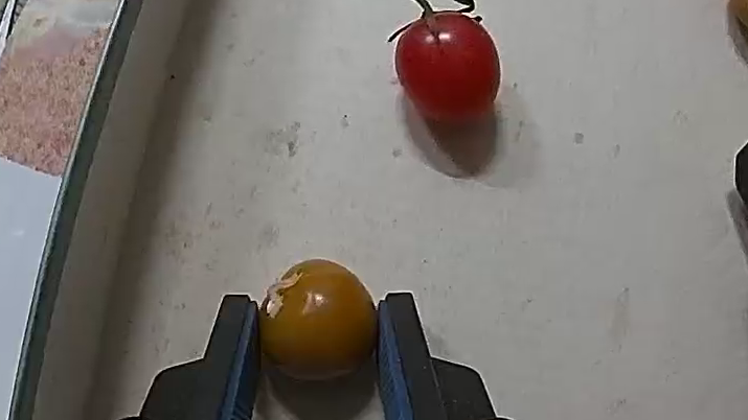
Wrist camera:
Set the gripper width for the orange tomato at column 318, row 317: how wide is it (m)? 0.021 metres
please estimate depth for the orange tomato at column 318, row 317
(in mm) 111 millimetres
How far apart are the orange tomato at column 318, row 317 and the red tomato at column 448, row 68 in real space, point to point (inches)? 2.2 inches
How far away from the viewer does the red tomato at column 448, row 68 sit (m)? 0.126 metres
